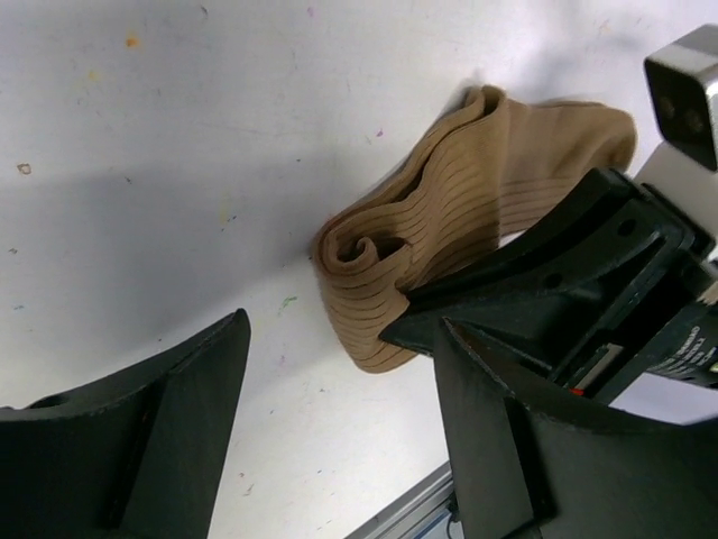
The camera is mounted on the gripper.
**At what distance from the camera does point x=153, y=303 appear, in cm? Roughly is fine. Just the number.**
15

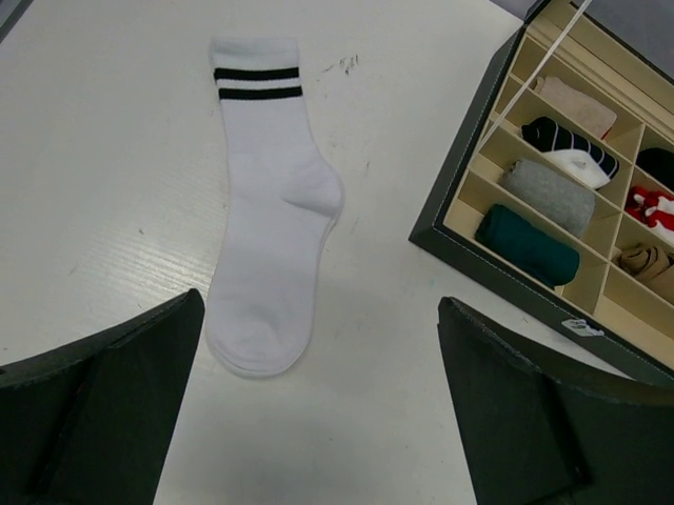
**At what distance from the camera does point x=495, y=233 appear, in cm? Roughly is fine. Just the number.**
36

